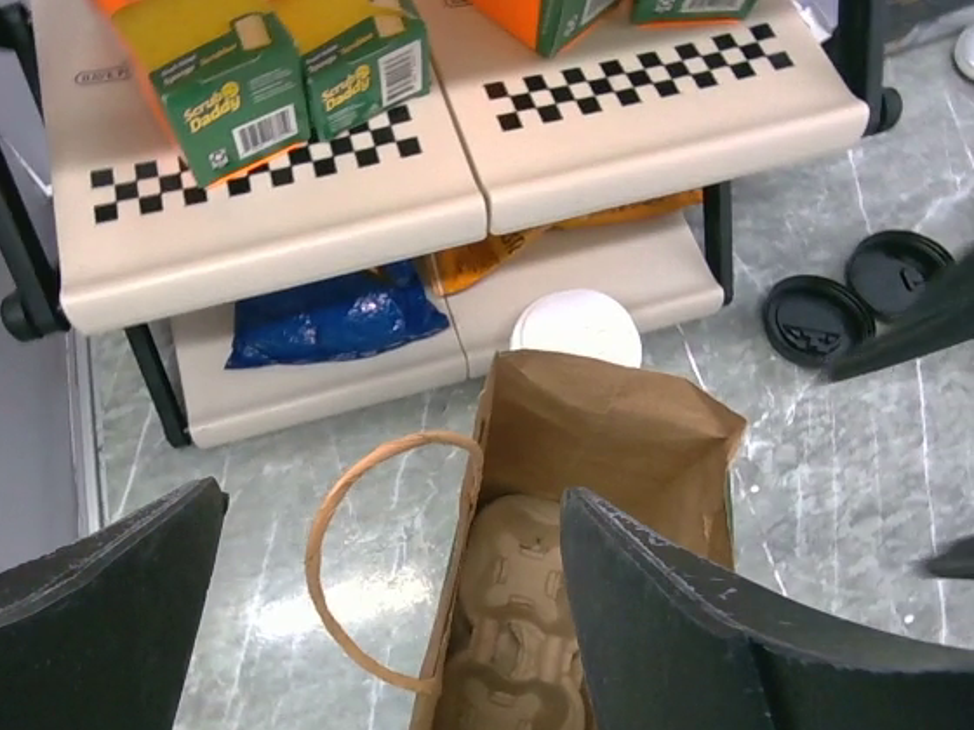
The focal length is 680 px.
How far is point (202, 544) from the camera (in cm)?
13.8
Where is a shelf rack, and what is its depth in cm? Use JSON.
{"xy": [279, 223], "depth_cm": 37.0}
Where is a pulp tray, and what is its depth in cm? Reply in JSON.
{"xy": [515, 690], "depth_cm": 46.4}
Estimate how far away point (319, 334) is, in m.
0.542
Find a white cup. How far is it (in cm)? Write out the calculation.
Pixel: (574, 322)
Edge pixels: (520, 315), (637, 332)
Apparent size = sqrt((637 - 520)**2 + (332 - 315)**2) = 118 px
True size ~ 8.0 cm
Depth = focal length * true size / apparent size = 680 * 8.0 / 118 = 46.1 cm
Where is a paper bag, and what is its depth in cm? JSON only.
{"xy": [625, 431], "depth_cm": 32.0}
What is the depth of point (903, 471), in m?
0.551
